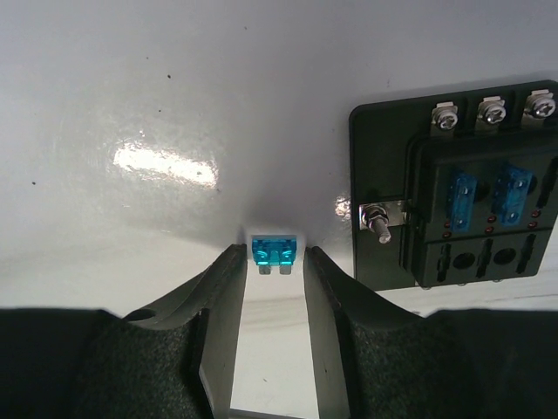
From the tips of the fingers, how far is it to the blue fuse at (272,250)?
0.4 centimeters
